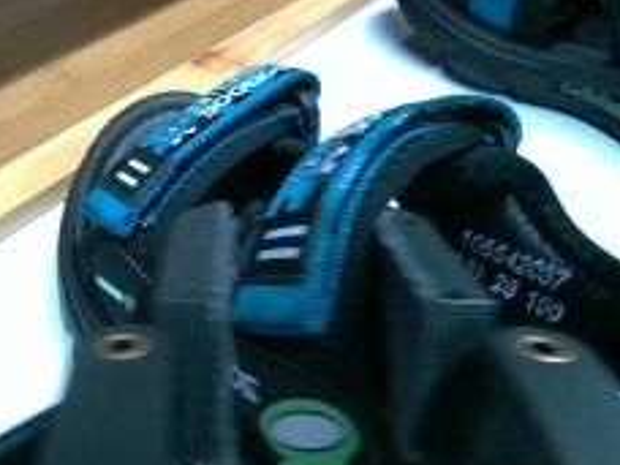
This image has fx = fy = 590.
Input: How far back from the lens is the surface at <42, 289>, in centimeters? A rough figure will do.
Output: 17 cm.
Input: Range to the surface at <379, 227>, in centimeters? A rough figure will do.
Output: 9 cm.
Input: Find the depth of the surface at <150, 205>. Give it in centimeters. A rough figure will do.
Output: 12 cm.
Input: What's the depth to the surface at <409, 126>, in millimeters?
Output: 98 mm.
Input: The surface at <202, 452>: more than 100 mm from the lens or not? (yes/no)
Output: No.
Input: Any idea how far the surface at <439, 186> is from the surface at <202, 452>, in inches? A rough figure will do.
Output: 3 in.
